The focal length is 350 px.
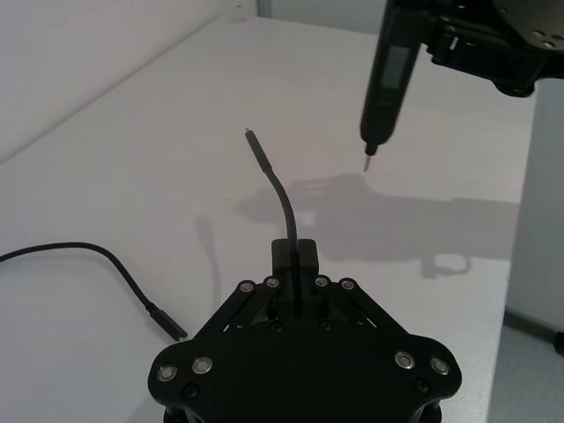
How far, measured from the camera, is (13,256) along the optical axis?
0.27m

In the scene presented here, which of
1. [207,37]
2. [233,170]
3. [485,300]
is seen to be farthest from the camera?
[207,37]

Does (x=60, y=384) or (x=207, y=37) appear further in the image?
(x=207, y=37)

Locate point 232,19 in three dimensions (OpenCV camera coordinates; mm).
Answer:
(-101, -366, 677)

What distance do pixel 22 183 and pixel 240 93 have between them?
0.27 metres

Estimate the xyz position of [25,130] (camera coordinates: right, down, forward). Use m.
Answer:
(-0.272, -0.080, 0.363)

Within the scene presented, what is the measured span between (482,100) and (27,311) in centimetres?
58.4

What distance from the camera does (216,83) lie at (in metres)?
0.48

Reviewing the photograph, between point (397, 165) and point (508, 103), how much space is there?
0.850 feet

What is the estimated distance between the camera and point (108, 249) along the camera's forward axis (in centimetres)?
27.4

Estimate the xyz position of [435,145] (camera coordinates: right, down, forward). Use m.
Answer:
(0.182, -0.072, 0.414)

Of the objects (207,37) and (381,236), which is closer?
(381,236)

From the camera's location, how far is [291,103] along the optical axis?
0.46m

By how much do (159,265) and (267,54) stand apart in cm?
43.4

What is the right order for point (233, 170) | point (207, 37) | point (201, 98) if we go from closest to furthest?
point (233, 170) → point (201, 98) → point (207, 37)

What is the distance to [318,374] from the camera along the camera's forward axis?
95 mm

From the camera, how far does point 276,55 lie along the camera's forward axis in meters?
0.57

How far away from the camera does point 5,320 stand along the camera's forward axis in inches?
9.04

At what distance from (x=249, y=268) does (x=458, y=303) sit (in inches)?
6.35

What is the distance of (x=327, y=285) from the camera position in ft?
0.47

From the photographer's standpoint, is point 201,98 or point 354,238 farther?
point 201,98

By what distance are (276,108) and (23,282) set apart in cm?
32.1

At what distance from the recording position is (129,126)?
0.40m
